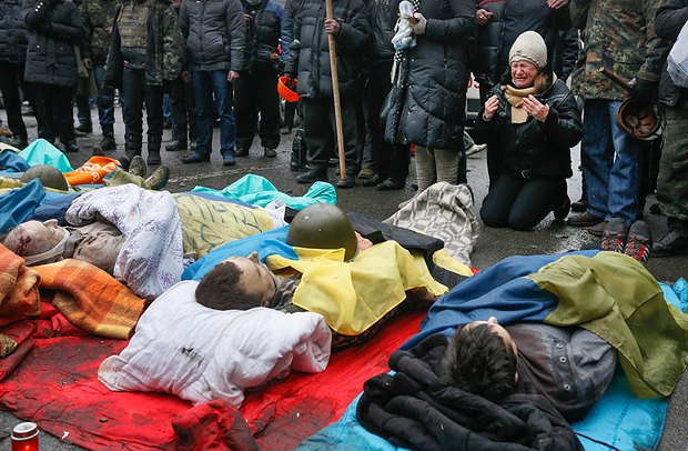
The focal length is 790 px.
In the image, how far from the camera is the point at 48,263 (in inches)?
172

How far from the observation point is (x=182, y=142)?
10117 millimetres

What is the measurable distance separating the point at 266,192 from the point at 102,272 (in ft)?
6.62

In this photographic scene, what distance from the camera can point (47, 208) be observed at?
16.0 feet

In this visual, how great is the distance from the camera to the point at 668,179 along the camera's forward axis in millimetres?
5480

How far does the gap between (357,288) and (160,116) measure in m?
5.67

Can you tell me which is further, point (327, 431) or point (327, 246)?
point (327, 246)

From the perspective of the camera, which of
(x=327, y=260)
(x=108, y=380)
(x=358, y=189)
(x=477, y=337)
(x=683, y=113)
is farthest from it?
(x=358, y=189)

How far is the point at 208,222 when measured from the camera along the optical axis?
16.2 ft

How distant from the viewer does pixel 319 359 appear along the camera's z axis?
3684mm

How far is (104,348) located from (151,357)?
67cm

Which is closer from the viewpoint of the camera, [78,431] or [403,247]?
[78,431]

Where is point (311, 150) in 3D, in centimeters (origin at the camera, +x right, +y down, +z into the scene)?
(-33, -76, 802)

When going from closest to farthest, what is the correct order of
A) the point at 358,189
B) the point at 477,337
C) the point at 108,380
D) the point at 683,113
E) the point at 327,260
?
the point at 477,337 → the point at 108,380 → the point at 327,260 → the point at 683,113 → the point at 358,189

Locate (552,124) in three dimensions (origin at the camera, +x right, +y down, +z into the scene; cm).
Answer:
(157, -76, 596)

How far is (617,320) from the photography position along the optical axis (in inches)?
131

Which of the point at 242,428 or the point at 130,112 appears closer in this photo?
the point at 242,428

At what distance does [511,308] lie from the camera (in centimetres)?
346

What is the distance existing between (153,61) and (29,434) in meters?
6.66

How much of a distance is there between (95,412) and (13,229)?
5.15 ft

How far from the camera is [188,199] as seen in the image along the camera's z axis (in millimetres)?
5020

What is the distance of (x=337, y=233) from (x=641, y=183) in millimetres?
2966

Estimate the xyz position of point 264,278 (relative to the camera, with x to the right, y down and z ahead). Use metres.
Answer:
(-0.38, 0.25, 3.77)
